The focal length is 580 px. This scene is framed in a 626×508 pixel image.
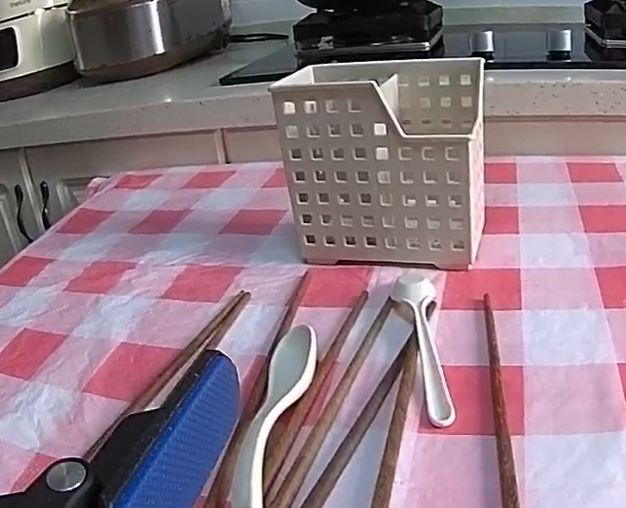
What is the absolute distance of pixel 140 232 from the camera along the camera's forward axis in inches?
23.19

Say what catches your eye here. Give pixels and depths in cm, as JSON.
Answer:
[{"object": "chopsticks", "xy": [506, 475], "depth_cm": 24.9}]

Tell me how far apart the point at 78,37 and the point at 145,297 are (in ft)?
2.284

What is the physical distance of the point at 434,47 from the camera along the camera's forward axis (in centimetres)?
81.3

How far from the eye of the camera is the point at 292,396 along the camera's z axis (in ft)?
1.020

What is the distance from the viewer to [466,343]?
0.349 meters

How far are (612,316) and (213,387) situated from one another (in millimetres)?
317

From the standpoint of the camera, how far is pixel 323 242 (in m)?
0.460

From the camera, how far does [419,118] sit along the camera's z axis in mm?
457

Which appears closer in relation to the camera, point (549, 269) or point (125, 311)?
point (549, 269)

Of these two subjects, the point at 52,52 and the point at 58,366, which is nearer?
the point at 58,366

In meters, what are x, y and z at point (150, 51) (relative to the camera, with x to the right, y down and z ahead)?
(-0.296, -0.340, 0.941)

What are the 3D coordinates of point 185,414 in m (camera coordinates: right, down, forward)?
(-0.023, 0.028, 0.098)

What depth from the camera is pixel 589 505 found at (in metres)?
0.225

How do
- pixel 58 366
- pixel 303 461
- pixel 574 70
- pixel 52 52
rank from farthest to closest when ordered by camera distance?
pixel 52 52 > pixel 574 70 > pixel 58 366 > pixel 303 461

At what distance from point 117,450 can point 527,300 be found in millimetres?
340

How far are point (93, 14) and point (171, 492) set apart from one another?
39.11 inches

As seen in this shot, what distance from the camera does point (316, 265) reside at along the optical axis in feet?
1.556
